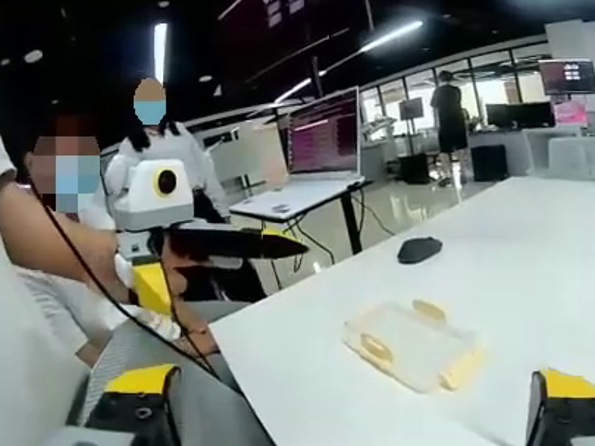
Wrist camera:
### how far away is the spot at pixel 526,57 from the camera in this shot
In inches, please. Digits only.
136.9

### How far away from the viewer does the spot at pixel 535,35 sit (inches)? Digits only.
126.2

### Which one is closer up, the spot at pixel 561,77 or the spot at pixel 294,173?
spot at pixel 294,173

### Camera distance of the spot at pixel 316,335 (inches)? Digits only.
17.6

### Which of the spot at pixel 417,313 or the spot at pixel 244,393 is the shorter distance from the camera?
spot at pixel 244,393

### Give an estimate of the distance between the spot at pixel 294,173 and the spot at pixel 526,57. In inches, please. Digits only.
199.9

